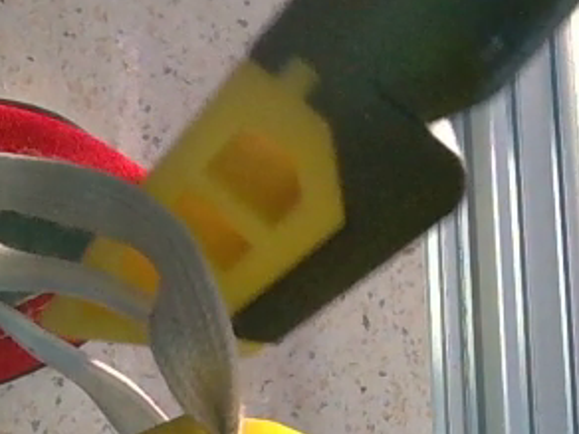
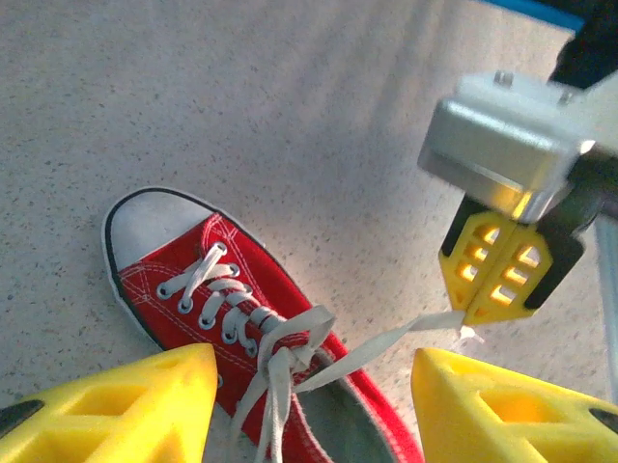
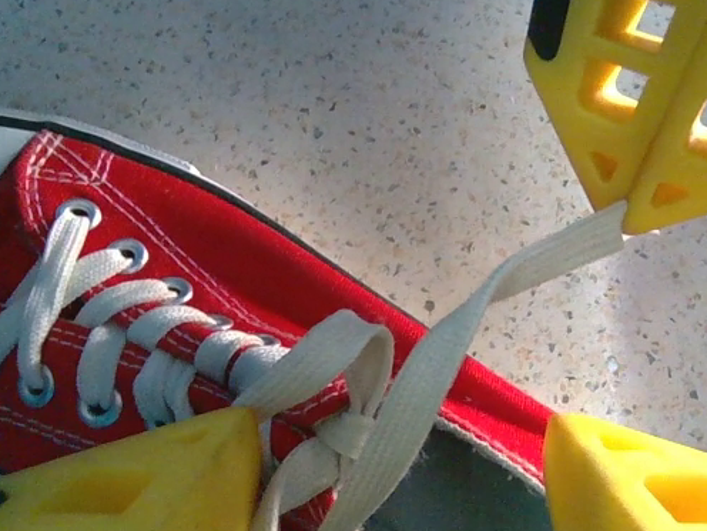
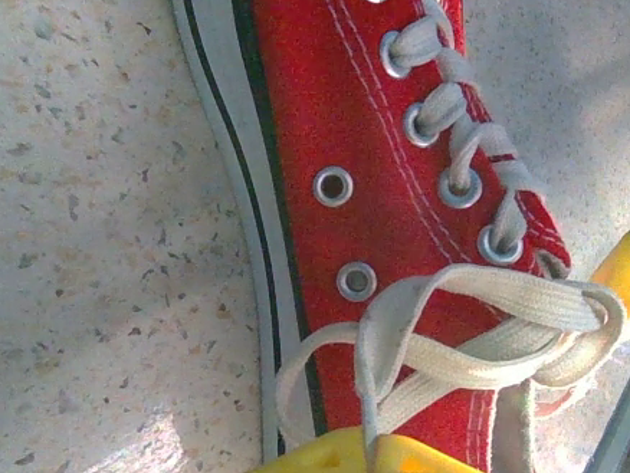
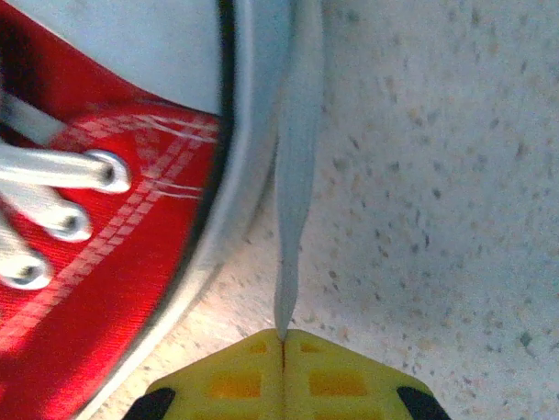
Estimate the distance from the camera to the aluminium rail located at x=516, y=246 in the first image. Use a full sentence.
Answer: The depth of the aluminium rail located at x=516, y=246 in the first image is 32.9 centimeters.
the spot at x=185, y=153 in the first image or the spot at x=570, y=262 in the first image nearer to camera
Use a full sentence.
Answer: Of the spot at x=185, y=153 in the first image and the spot at x=570, y=262 in the first image, nearest the camera position is the spot at x=185, y=153 in the first image.
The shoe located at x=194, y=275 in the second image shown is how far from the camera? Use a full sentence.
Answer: The depth of the shoe located at x=194, y=275 in the second image shown is 21.1 centimeters.
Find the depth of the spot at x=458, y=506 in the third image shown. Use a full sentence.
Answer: The image puts the spot at x=458, y=506 in the third image shown at a depth of 14.8 centimeters.
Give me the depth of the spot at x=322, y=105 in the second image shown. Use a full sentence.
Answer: The z-distance from the camera to the spot at x=322, y=105 in the second image shown is 37.0 centimeters.
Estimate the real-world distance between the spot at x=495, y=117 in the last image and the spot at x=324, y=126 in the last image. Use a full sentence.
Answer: The real-world distance between the spot at x=495, y=117 in the last image and the spot at x=324, y=126 in the last image is approximately 4.4 centimeters.
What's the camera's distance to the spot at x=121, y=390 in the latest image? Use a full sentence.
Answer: The spot at x=121, y=390 in the latest image sits 13.3 centimeters from the camera.
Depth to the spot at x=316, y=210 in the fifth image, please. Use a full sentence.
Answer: Relative to the camera, the spot at x=316, y=210 in the fifth image sits at a depth of 10.7 centimeters.
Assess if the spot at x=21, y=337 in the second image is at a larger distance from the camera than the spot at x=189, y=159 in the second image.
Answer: no
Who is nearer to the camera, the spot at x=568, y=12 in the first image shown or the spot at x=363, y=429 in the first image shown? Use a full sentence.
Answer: Measured from the camera, the closer of the spot at x=568, y=12 in the first image shown and the spot at x=363, y=429 in the first image shown is the spot at x=568, y=12 in the first image shown.
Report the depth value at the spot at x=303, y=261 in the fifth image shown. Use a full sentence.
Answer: The distance from the camera to the spot at x=303, y=261 in the fifth image shown comes out to 11.0 centimeters.
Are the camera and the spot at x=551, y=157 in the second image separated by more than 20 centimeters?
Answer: no
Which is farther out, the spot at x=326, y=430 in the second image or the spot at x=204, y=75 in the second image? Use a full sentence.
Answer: Out of the spot at x=326, y=430 in the second image and the spot at x=204, y=75 in the second image, the one further from the camera is the spot at x=204, y=75 in the second image.
